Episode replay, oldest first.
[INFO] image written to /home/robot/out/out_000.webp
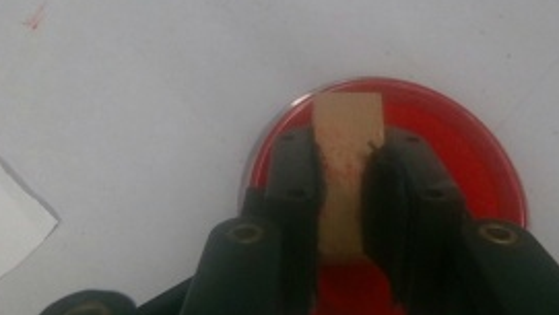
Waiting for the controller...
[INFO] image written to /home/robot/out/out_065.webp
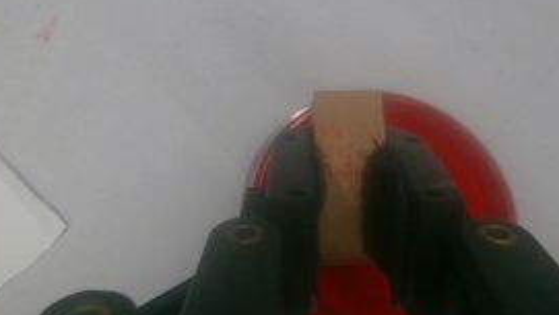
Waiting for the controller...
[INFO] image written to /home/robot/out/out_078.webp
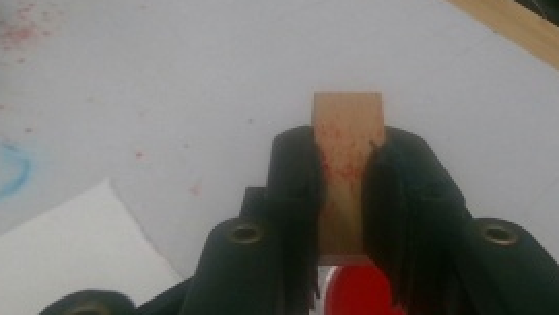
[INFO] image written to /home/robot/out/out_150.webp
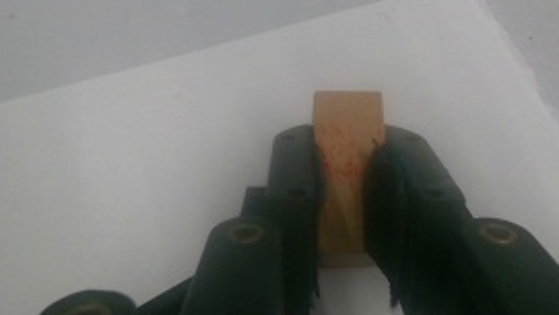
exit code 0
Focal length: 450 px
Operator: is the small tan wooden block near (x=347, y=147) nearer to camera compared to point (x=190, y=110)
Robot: Yep
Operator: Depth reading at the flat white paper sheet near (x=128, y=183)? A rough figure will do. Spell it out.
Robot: Eleven centimetres
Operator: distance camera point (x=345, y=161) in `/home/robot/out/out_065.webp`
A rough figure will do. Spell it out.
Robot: Nine centimetres
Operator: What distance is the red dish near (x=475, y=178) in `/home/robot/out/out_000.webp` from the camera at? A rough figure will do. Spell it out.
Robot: Twelve centimetres
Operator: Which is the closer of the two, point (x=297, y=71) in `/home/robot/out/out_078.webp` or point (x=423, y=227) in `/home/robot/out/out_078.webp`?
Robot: Point (x=423, y=227) in `/home/robot/out/out_078.webp`
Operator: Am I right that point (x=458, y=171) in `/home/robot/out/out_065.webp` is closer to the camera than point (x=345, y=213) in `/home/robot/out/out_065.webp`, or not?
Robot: Nope
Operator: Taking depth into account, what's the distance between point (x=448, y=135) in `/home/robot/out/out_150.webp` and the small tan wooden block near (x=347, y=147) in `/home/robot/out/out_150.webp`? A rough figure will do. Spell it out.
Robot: Four centimetres
